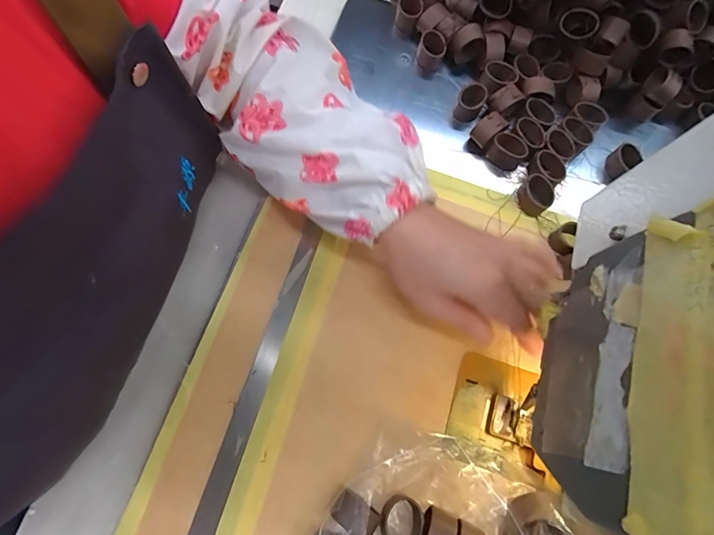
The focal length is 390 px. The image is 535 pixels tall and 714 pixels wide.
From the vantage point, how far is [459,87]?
385mm

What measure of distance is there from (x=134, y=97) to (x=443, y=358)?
264 mm

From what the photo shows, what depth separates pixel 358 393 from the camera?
30.0 cm

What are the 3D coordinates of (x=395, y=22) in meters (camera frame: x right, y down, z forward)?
(0.039, -0.249, 0.401)

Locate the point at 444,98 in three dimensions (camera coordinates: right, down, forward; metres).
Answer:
(0.085, -0.163, 0.381)

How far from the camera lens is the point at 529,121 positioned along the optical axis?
36.0cm

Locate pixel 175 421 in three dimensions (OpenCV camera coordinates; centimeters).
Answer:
(-12.8, 10.9, 27.8)

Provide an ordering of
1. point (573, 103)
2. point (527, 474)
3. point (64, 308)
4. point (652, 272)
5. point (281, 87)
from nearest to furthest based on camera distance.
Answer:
point (652, 272) < point (64, 308) < point (281, 87) < point (527, 474) < point (573, 103)

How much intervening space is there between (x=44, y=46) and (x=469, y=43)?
0.342m

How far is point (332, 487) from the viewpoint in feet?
0.899

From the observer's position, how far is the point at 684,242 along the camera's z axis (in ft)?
0.428

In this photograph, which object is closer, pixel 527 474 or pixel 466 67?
pixel 527 474

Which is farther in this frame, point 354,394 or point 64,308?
point 354,394

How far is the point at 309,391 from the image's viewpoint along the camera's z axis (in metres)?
0.298

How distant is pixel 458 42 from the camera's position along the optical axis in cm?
38.1

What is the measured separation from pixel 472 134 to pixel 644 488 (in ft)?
1.008

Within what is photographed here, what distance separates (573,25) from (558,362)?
0.343 m

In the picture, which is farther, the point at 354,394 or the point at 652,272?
the point at 354,394

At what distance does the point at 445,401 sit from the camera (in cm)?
30.0

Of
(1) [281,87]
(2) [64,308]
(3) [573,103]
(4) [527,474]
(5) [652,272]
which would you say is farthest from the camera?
(3) [573,103]

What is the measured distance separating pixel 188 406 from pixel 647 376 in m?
0.272

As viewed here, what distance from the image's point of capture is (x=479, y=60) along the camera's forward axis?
1.252 feet

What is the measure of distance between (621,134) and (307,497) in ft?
1.401
